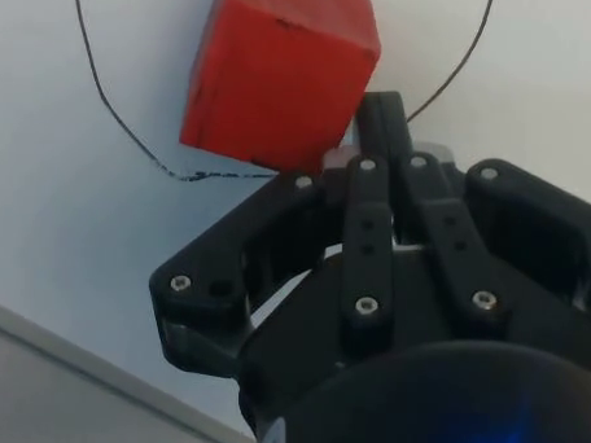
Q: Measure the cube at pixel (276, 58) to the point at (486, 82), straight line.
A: approx. 11 cm
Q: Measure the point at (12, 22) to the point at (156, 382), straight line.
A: approx. 19 cm
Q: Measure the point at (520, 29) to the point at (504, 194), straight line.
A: approx. 12 cm
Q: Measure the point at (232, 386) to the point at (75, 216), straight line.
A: approx. 12 cm
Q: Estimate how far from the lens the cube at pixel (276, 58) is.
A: approx. 23 cm
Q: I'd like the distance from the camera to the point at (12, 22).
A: approx. 28 cm
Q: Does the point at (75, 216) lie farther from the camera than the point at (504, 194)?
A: yes
